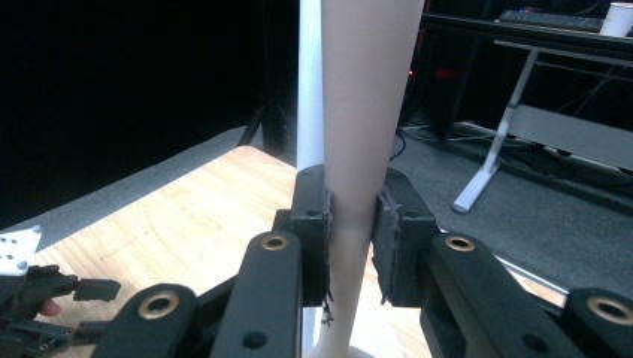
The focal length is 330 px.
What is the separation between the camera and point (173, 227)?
49.5 cm

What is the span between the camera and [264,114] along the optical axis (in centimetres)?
152.3

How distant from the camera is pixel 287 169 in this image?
62.2cm

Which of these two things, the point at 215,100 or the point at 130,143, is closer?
the point at 130,143

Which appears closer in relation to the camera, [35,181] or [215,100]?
[35,181]

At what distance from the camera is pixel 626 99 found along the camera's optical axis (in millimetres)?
1350

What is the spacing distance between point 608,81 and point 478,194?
0.71 meters

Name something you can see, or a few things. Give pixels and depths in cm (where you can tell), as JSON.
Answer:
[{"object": "pole", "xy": [312, 82]}, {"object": "handle", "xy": [359, 142], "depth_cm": 7.5}]

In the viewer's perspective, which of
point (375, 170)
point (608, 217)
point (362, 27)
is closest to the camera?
point (362, 27)

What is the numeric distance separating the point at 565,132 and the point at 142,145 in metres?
1.76

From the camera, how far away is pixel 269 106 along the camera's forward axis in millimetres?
1485

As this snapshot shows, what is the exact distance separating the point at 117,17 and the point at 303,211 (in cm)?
135.9

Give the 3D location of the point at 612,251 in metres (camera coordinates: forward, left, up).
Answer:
(1.238, -1.140, -0.280)

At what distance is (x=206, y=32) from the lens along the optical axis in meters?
1.38

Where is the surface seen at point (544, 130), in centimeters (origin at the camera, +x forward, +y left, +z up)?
(136.9, -96.9, 20.5)

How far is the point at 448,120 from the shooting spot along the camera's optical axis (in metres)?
1.69

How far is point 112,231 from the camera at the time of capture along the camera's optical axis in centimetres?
48.5

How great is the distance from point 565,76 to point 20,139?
2131 millimetres
